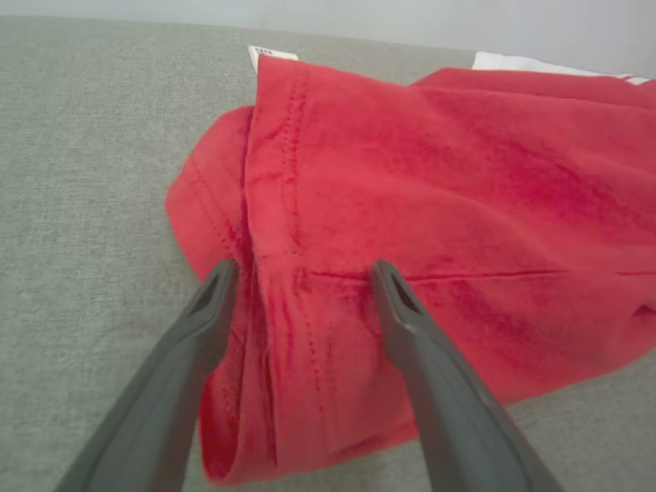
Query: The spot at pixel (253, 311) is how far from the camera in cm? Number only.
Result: 10.0
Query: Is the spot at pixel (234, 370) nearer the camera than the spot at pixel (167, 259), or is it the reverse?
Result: spot at pixel (234, 370)
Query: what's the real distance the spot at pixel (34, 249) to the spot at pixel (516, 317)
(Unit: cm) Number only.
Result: 17.9
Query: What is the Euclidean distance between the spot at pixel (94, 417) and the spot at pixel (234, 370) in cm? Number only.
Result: 4.5
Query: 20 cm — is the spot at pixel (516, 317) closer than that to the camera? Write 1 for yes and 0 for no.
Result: 1
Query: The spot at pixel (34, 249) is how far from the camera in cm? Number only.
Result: 11.2
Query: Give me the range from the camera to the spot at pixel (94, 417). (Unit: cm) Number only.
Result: 9.1
